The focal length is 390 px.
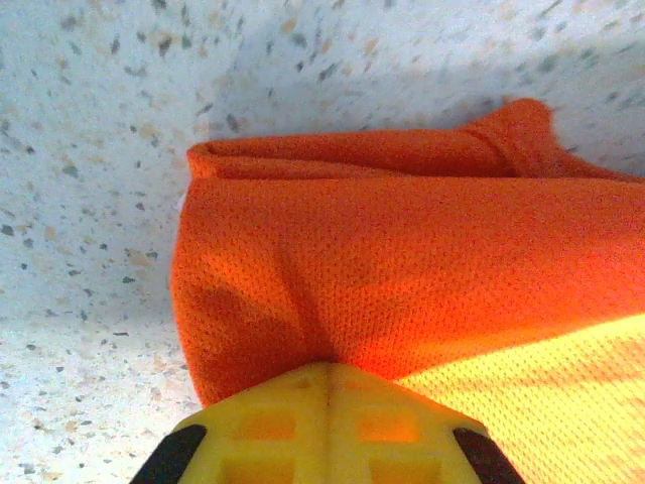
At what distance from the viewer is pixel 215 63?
0.076 meters

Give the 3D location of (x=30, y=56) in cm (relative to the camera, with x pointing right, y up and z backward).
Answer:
(-5.4, 3.4, -7.2)

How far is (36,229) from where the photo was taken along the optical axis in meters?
0.084

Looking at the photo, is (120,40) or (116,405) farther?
(116,405)

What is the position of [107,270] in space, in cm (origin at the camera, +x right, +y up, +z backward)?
(-4.9, -0.7, -8.9)

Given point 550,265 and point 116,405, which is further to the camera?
point 116,405

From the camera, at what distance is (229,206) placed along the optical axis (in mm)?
72

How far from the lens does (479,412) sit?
0.092 m

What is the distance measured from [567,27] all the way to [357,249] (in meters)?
0.065

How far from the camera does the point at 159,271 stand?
91 millimetres

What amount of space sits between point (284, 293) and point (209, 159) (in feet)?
0.102

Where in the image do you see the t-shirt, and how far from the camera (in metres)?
(403, 262), 0.074 metres

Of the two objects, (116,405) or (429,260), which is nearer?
(429,260)

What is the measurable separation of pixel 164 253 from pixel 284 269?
0.033m

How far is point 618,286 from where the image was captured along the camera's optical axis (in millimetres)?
75

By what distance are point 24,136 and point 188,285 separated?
0.045m

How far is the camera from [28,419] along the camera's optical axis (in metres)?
0.101

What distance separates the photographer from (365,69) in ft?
0.263
